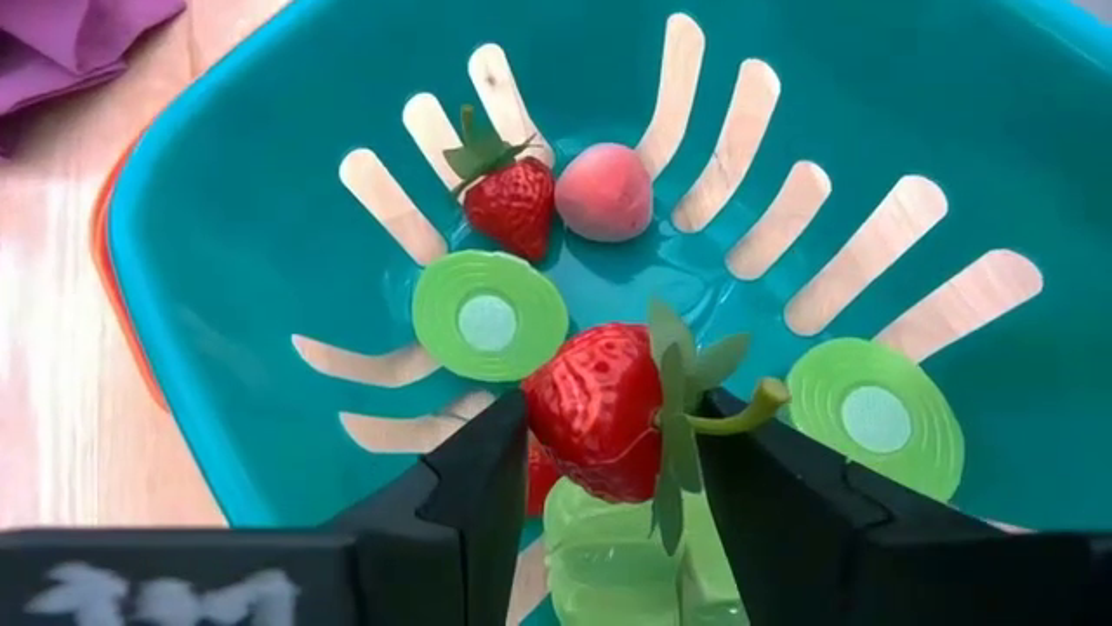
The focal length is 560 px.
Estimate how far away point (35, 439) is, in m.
0.215
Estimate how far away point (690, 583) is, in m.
0.130
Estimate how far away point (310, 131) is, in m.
0.155
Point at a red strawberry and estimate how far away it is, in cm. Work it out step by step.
Position in the image: (600, 409)
Endpoints: (582, 488), (692, 340)
Apparent span = √((692 − 582)² + (488 − 340)²) = 184 px
True span ≈ 3.3 cm
Depth = focal length × true span ÷ apparent span = 560 × 3.3 ÷ 184 = 10.0 cm
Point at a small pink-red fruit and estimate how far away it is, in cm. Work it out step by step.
Position in the image: (603, 193)
Endpoints: (555, 193), (652, 193)
Apparent span = 652 − 555 = 97 px
True span ≈ 3.2 cm
Depth = focal length × true span ÷ apparent span = 560 × 3.2 ÷ 97 = 18.5 cm
